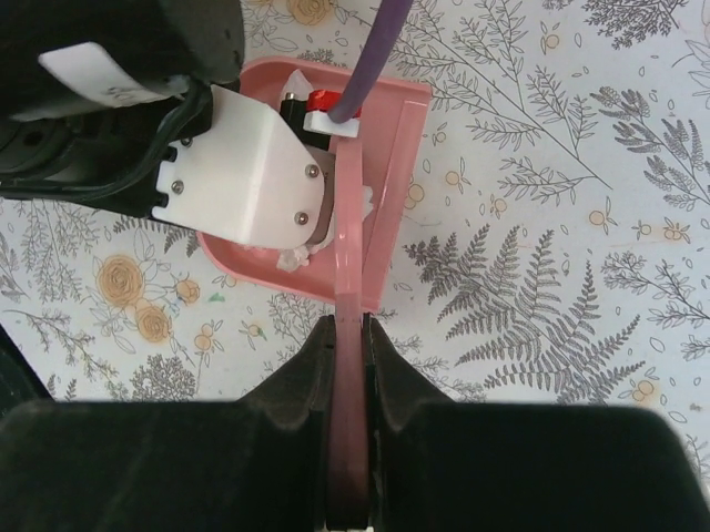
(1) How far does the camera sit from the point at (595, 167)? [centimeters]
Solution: Its depth is about 25.5cm.
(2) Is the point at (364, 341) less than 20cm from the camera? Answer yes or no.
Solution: Yes
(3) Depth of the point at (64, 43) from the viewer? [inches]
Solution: The depth is 3.4in.
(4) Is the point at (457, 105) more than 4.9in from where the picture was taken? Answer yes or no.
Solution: Yes
